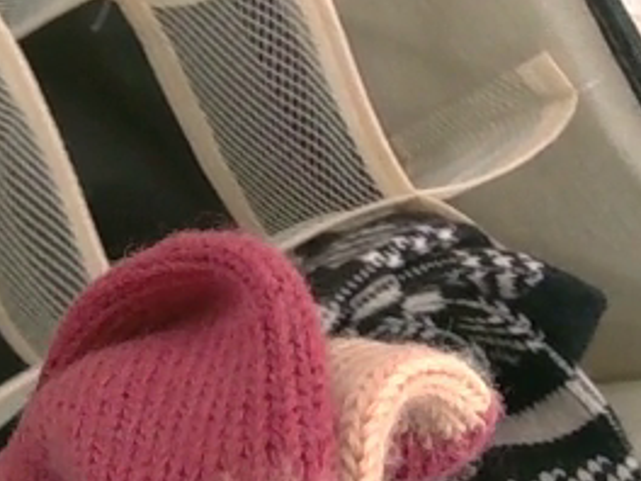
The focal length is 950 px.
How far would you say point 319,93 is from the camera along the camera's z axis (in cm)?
20.3

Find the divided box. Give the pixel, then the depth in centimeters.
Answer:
(591, 132), 21.9 centimeters

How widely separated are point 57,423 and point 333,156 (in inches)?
5.54

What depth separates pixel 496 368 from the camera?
7.79 inches

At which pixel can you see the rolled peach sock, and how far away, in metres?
(217, 450), 0.066 metres

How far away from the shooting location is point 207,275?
0.084 metres

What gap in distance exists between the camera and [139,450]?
0.070 metres

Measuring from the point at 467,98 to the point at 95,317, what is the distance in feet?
0.527

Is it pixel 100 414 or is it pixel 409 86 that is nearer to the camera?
pixel 100 414

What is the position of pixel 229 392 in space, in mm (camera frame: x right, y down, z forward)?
(-7, 11, 70)

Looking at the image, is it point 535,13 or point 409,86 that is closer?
point 535,13

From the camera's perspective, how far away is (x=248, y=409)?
0.068m

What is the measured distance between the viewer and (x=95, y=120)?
0.818 ft

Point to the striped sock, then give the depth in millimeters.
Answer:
(518, 377), 196 millimeters

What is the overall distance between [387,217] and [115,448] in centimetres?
12.9

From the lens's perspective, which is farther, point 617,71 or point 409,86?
point 409,86

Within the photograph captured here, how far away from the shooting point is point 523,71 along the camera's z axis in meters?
0.224

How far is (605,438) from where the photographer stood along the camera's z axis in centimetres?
18.3

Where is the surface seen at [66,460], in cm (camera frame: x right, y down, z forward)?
(-2.0, 1.7, 7.5)

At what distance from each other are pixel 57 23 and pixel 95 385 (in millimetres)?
194
